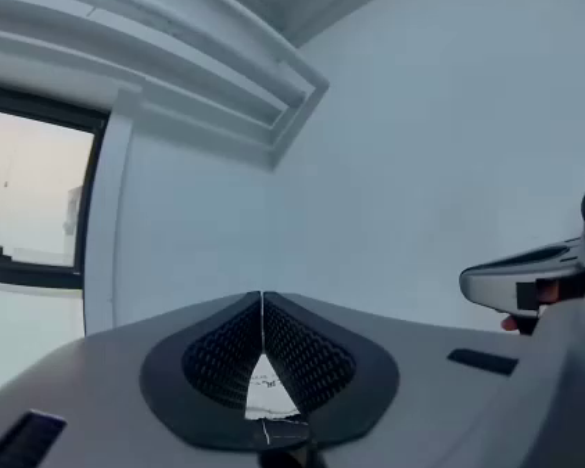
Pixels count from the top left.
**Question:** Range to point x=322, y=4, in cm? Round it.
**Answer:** 101 cm

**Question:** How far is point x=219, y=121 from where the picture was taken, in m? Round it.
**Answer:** 1.05 m

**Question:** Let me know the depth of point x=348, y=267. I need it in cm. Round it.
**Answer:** 104 cm

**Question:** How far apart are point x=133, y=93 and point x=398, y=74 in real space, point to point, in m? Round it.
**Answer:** 1.28 m

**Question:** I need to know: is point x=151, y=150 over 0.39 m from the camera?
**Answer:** Yep

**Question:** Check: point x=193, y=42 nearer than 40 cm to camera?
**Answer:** Nope

